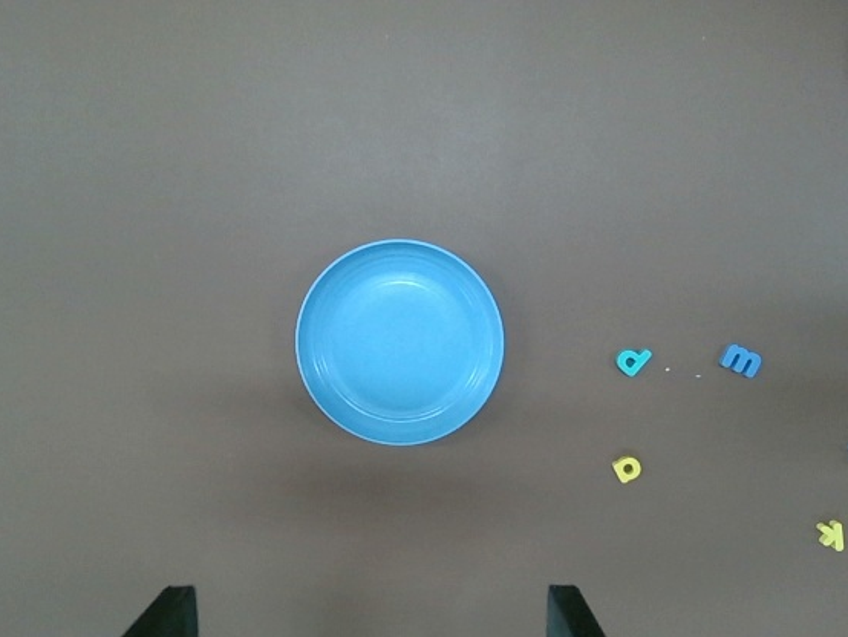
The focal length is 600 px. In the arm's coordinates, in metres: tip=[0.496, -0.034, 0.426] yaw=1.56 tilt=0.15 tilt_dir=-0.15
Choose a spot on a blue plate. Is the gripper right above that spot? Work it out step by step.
Blue plate: pixel (398, 336)
Where the gripper would land: (409, 337)
Offset right in the picture ≈ -0.010 m
Offset up in the picture ≈ 0.001 m
Picture right, in the arm's axes = (cos(yaw), sin(yaw)) = (cos(1.56), sin(1.56)) = (0.011, 1.000)
Picture up, in the arm's axes = (-sin(yaw), cos(yaw)) = (-1.000, 0.011)
Move = offset right · picture right + offset up · picture up = -0.010 · (0.011, 1.000) + 0.001 · (-1.000, 0.011) = (-0.001, -0.010) m
Target = tip + move = (0.496, -0.034) + (-0.001, -0.010) = (0.495, -0.044) m
Distance to move = √((-0.001)² + (-0.010)²) = 0.010 m
Lined up (within 0.02 m)? 0.010 < 0.02, so yes
